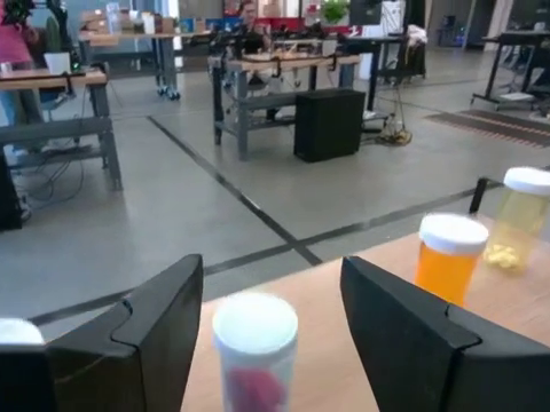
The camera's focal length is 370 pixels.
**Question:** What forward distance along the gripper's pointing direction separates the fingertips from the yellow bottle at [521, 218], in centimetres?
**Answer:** Around 10.8 cm forward.

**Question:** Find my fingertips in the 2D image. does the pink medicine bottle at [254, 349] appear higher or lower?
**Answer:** In the 2D image, the pink medicine bottle at [254, 349] appears lower than the fingertips.

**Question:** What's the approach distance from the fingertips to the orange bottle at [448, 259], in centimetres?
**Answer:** 4.3 cm from the fingertips.

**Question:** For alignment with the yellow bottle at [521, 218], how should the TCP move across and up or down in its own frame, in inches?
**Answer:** Move the gripper 6.1 in to the right and 1.0 in down.

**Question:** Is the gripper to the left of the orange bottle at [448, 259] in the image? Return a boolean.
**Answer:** True

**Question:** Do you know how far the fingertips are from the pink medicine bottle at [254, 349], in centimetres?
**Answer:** It's 2.2 cm.

